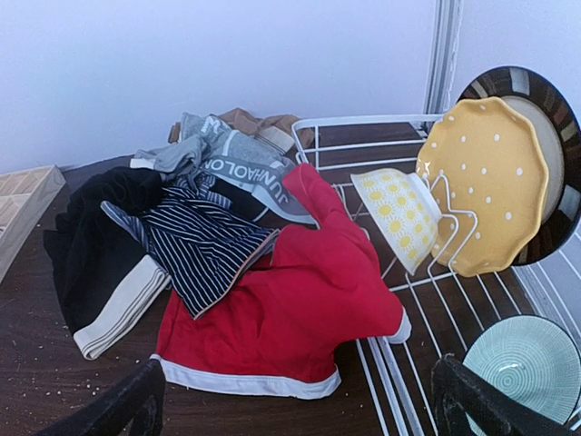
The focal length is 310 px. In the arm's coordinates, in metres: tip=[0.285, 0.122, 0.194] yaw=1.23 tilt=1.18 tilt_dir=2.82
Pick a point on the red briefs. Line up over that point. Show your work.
Red briefs: pixel (290, 310)
Spot straight below the gripper: (314, 428)
Error right in the picture ≈ -0.011 m
Error up in the picture ≈ 0.077 m
Picture right, in the arm's axes = (cos(yaw), sin(yaw)) = (cos(1.23), sin(1.23)) = (0.334, 0.942)
Picture up, in the arm's axes = (-sin(yaw), cos(yaw)) = (-0.942, 0.334)
Move = error right × picture right + error up × picture up = -0.011 × (0.334, 0.942) + 0.077 × (-0.942, 0.334) = (-0.076, 0.015) m
Target = tip + move = (0.285, 0.122) + (-0.076, 0.015) = (0.209, 0.137) m
Length of the move = √((-0.076)² + 0.015²) = 0.077 m
Lined up before the move (within 0.02 m)? 0.077 ≥ 0.02, so no
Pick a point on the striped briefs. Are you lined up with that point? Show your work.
Striped briefs: pixel (195, 246)
Spot straight below the gripper: (314, 428)
Error right in the picture ≈ -0.123 m
Error up in the picture ≈ 0.185 m
Picture right, in the arm's axes = (cos(yaw), sin(yaw)) = (cos(1.23), sin(1.23)) = (0.334, 0.942)
Picture up, in the arm's axes = (-sin(yaw), cos(yaw)) = (-0.942, 0.334)
Move = error right × picture right + error up × picture up = -0.123 × (0.334, 0.942) + 0.185 × (-0.942, 0.334) = (-0.215, -0.054) m
Target = tip + move = (0.285, 0.122) + (-0.215, -0.054) = (0.070, 0.068) m
Length of the move = √((-0.215)² + (-0.054)²) = 0.222 m
Lined up (within 0.02 m)? 0.222 ≥ 0.02, so no
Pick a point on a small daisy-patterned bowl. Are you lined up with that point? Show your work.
Small daisy-patterned bowl: pixel (395, 213)
Spot straight below the gripper: (314, 428)
Error right in the picture ≈ 0.080 m
Error up in the picture ≈ 0.152 m
Picture right, in the arm's axes = (cos(yaw), sin(yaw)) = (cos(1.23), sin(1.23)) = (0.334, 0.942)
Picture up, in the arm's axes = (-sin(yaw), cos(yaw)) = (-0.942, 0.334)
Move = error right × picture right + error up × picture up = 0.080 × (0.334, 0.942) + 0.152 × (-0.942, 0.334) = (-0.116, 0.126) m
Target = tip + move = (0.285, 0.122) + (-0.116, 0.126) = (0.169, 0.248) m
Length of the move = √((-0.116)² + 0.126²) = 0.171 m
Lined up (within 0.02 m)? 0.171 ≥ 0.02, so no
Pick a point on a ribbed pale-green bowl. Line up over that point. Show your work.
Ribbed pale-green bowl: pixel (526, 359)
Spot straight below the gripper: (314, 428)
Error right in the picture ≈ 0.192 m
Error up in the picture ≈ 0.020 m
Picture right, in the arm's axes = (cos(yaw), sin(yaw)) = (cos(1.23), sin(1.23)) = (0.334, 0.942)
Picture up, in the arm's axes = (-sin(yaw), cos(yaw)) = (-0.942, 0.334)
Move = error right × picture right + error up × picture up = 0.192 × (0.334, 0.942) + 0.020 × (-0.942, 0.334) = (0.045, 0.188) m
Target = tip + move = (0.285, 0.122) + (0.045, 0.188) = (0.330, 0.310) m
Length of the move = √(0.045² + 0.188²) = 0.193 m
Lined up before the move (within 0.02 m)? 0.193 ≥ 0.02, so no
